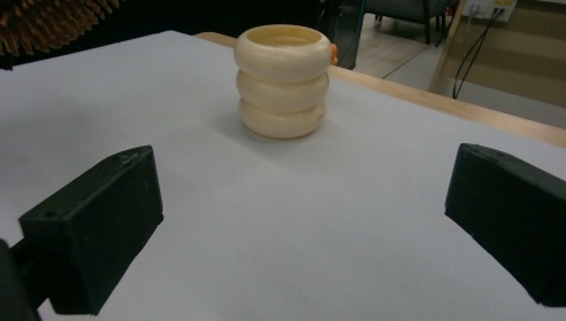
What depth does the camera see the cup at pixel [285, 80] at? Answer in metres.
0.281 m
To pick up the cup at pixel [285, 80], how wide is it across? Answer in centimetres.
9.8 cm
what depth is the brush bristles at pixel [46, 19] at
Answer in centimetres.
20.9 cm
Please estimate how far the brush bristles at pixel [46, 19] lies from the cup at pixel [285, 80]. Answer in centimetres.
19.0 cm
